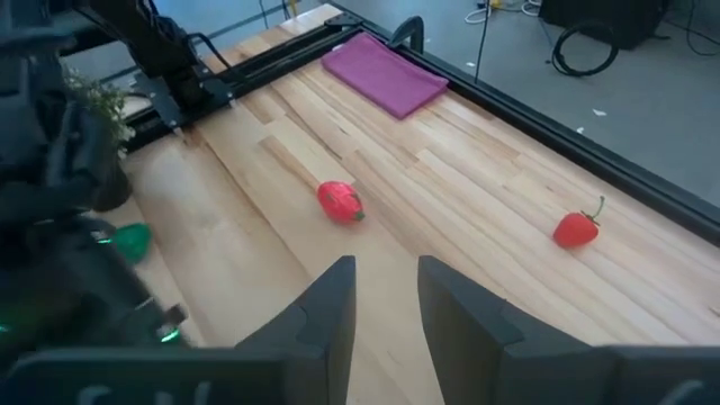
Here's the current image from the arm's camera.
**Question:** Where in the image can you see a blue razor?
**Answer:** This photo doesn't show any blue razor.

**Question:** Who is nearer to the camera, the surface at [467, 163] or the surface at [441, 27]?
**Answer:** Looks like the surface at [467, 163].

